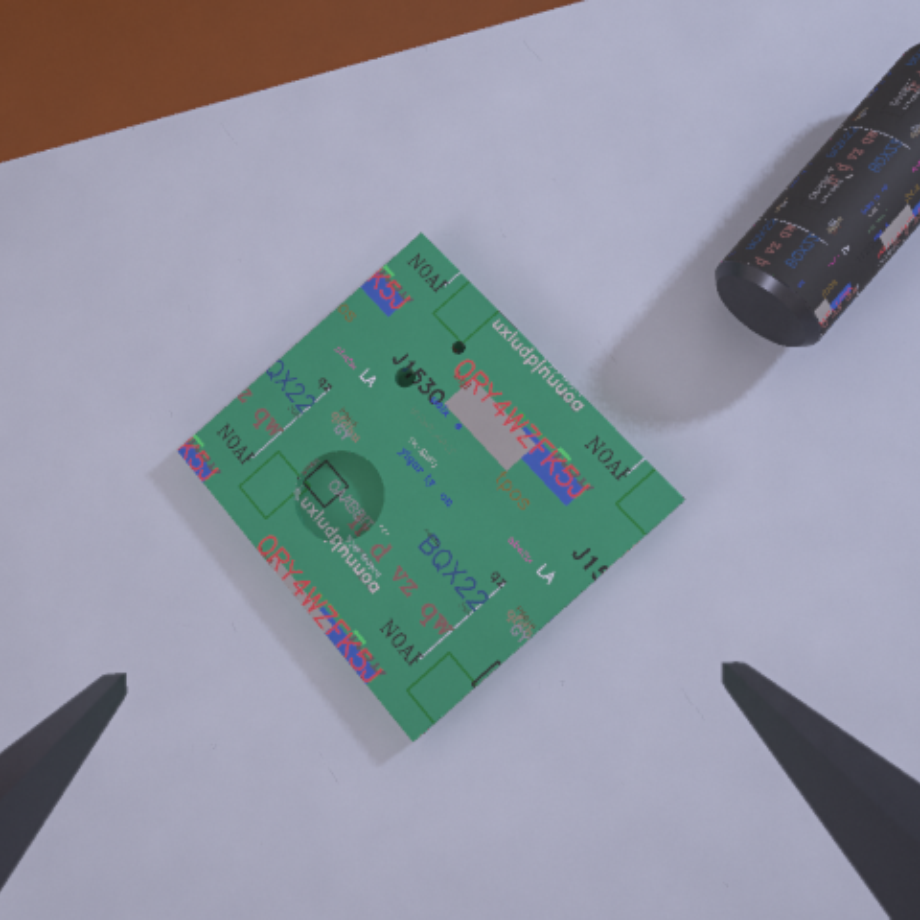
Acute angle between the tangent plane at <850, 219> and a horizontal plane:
11°
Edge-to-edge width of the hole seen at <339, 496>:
4.3 cm
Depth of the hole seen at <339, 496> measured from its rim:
0.8 cm
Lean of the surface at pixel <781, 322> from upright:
0°
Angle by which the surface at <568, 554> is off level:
0°
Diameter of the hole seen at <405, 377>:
1.0 cm
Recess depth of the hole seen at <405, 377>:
0.9 cm
